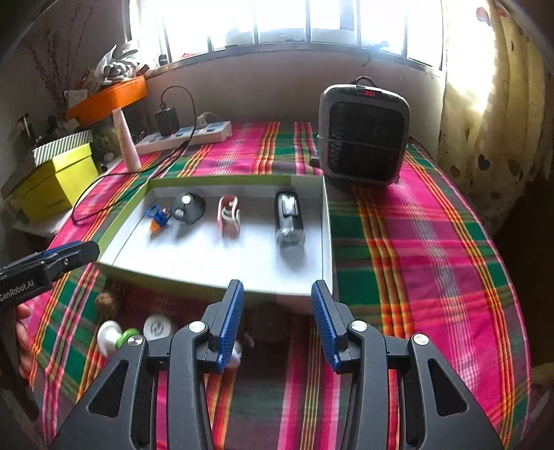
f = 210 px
grey space heater position in the image: <364, 135>
